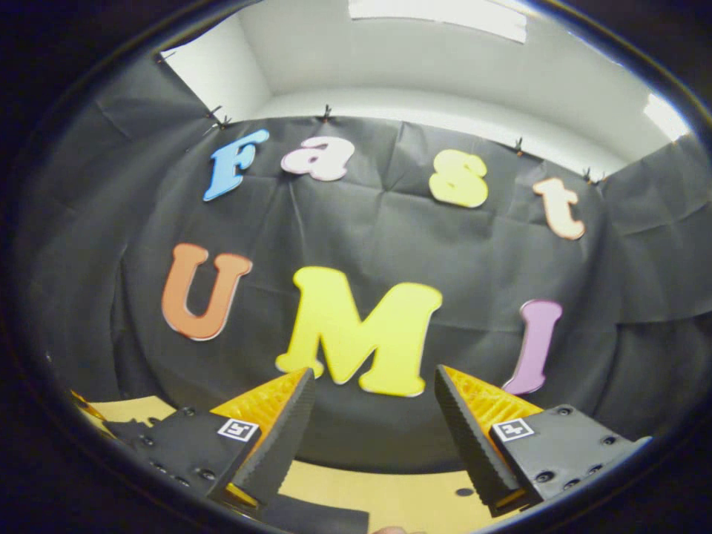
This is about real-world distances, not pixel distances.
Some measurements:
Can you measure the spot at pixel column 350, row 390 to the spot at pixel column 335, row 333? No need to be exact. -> It's about 18 cm.
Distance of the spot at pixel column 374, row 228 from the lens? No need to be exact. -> Depth: 65 cm.
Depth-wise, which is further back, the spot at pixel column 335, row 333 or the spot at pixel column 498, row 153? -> The spot at pixel column 498, row 153 is the more distant one.
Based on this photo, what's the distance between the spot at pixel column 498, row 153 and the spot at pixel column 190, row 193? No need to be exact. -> 121 cm
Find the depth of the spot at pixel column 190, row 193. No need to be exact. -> It's roughly 71 cm from the lens.
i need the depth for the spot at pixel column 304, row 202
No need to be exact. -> Around 68 cm.
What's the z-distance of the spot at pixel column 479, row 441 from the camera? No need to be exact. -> Somewhere near 6 cm.
